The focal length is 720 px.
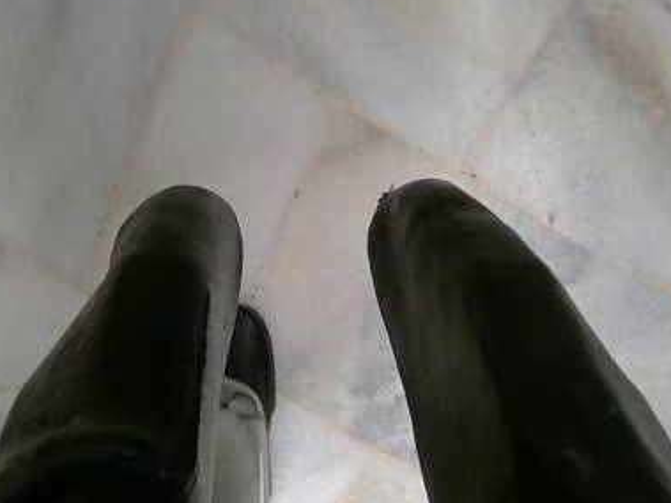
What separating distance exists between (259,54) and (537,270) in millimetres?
560

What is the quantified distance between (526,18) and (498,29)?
0.99 inches

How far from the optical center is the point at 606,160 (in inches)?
24.96

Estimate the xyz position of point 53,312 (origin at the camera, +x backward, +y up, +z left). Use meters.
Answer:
(-0.615, -0.054, 0.249)

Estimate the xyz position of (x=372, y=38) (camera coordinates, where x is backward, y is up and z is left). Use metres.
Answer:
(-0.620, 0.179, -0.030)

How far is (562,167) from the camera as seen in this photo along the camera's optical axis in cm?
63.2

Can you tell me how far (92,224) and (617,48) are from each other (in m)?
0.47

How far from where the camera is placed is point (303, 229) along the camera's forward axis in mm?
622

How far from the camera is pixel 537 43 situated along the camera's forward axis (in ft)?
2.06

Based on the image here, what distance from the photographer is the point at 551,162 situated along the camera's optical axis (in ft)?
2.07

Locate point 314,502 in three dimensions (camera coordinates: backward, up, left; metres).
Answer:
(-0.625, -0.224, 0.019)

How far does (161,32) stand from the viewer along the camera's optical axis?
2.010 feet

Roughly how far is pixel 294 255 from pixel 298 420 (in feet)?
0.48

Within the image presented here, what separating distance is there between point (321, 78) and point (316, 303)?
0.628 ft

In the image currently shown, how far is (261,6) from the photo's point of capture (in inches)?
24.22

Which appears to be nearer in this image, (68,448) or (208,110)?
(68,448)

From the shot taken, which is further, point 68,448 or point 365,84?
point 365,84

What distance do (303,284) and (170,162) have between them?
0.510 ft

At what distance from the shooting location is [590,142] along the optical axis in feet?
2.08

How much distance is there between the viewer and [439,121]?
24.62 inches
